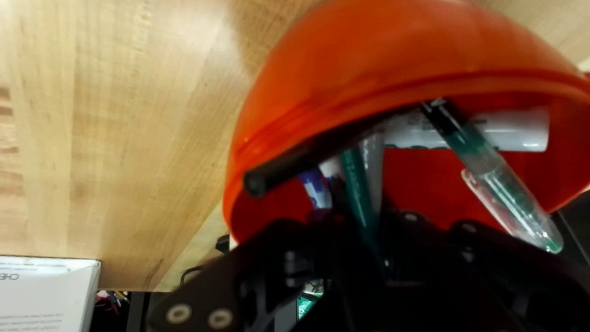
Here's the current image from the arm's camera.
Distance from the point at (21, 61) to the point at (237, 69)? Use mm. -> 97 millimeters
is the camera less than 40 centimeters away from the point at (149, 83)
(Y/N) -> Y
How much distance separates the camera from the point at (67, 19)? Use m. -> 0.140 meters
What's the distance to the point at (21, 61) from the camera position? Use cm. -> 15.5 centimeters
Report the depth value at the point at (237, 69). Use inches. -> 6.6 inches
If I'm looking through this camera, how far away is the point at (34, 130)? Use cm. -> 19.0 centimeters
